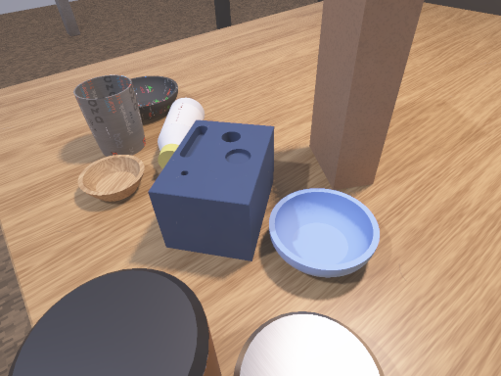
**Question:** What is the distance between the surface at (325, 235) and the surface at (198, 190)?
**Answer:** 12.3 cm.

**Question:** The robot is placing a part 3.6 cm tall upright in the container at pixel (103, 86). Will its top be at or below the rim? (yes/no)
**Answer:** Yes.

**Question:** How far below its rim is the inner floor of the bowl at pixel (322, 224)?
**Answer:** 2.5 cm.

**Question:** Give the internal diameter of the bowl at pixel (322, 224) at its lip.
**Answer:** 8.0 cm.

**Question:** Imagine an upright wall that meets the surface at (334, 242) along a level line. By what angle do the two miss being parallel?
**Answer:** 90°.

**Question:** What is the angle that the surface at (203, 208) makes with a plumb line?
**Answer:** 0°.

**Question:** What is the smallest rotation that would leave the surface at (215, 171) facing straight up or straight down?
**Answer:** 0°.

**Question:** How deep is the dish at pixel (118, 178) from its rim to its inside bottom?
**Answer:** 1.5 cm.

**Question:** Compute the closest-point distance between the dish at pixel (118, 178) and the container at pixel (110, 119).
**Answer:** 2.0 cm.

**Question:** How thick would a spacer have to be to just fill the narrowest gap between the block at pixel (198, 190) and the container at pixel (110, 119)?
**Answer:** 9.3 cm.

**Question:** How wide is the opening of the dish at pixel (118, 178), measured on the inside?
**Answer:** 5.9 cm.

